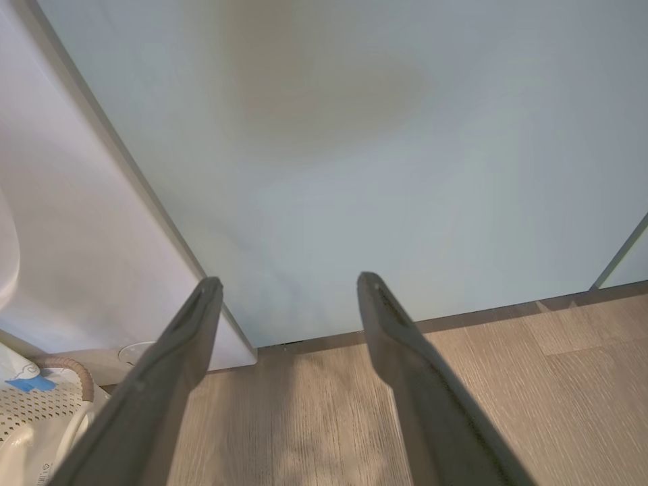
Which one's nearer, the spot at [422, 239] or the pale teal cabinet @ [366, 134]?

the pale teal cabinet @ [366, 134]

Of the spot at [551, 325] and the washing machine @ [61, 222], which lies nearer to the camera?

the washing machine @ [61, 222]

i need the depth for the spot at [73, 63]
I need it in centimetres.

about 15 cm

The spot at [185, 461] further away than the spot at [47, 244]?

yes

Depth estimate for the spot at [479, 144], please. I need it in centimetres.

about 23 cm

